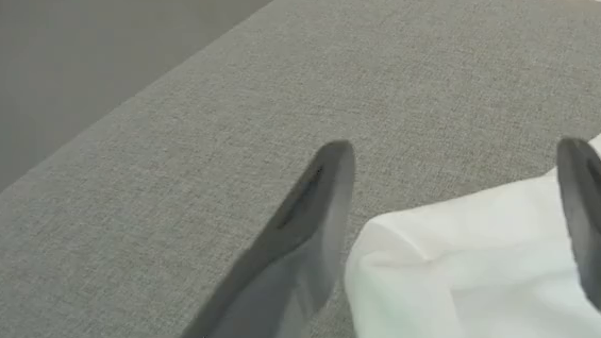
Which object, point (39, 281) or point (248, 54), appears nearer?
point (39, 281)

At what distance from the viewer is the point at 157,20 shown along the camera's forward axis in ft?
3.955

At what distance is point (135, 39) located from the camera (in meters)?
1.157

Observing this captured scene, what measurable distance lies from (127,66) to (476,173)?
3.192ft

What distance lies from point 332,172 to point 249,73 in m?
0.244

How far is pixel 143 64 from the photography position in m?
1.085

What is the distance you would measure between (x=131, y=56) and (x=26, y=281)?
36.53 inches

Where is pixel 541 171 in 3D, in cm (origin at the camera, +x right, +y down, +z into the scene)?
(10.6, 0.2, 21.7)

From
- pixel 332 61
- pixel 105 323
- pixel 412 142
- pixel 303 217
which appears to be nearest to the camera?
pixel 303 217

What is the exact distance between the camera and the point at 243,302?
0.257 feet

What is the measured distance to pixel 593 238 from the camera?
0.079 meters

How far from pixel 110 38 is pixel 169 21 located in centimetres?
12.0

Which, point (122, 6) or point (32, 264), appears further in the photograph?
point (122, 6)

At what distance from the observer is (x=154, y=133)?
308mm

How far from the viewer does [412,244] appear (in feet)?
0.616

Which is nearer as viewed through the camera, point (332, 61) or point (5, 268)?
point (5, 268)

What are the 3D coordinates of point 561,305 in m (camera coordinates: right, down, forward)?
(0.087, 0.047, 0.166)

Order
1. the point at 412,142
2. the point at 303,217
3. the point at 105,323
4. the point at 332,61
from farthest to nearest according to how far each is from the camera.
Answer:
the point at 332,61 → the point at 412,142 → the point at 105,323 → the point at 303,217

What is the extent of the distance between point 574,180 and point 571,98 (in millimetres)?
186

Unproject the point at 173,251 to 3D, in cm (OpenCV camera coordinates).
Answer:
(-5.0, 3.3, 23.7)

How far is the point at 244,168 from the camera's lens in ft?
0.871

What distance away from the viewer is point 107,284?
234mm

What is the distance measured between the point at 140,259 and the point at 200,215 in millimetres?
29
